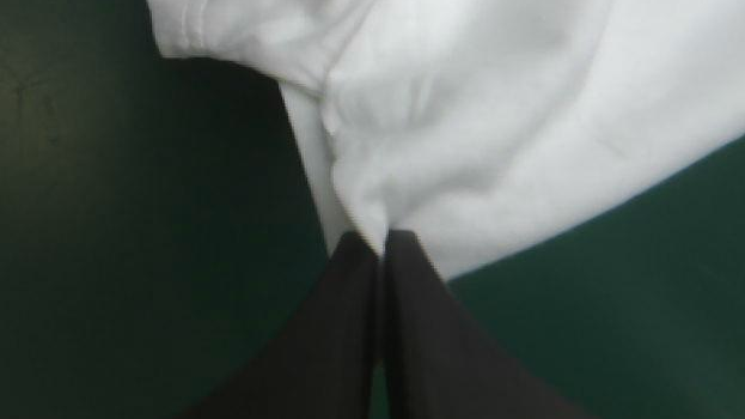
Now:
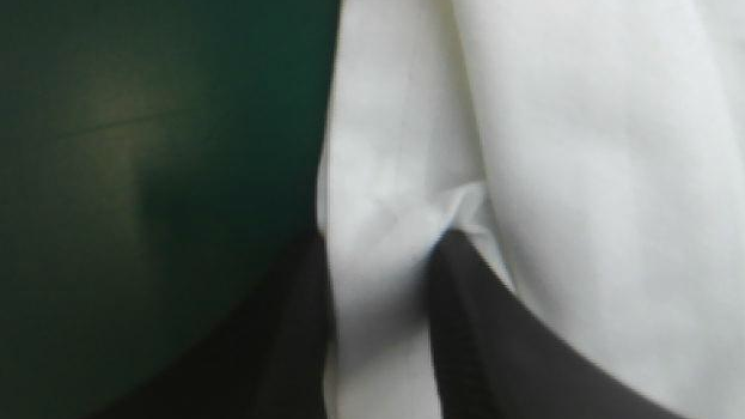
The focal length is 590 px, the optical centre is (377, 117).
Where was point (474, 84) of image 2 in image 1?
out of view
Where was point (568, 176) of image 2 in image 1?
out of view
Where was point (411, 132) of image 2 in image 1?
out of view
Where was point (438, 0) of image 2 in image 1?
out of view
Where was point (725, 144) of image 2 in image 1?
out of view
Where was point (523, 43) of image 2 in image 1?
out of view
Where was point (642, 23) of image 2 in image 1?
out of view
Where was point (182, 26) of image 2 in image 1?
out of view
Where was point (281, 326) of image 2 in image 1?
on the gripper
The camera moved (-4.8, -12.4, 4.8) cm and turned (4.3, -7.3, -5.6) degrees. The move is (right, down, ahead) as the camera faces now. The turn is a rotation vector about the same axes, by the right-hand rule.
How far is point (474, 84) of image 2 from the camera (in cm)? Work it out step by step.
In image 1: out of view, so can't triangulate
Depth by eye ≈ 12.1 cm
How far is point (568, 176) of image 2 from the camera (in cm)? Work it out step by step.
In image 1: out of view, so can't triangulate
Depth by eye ≈ 12.2 cm
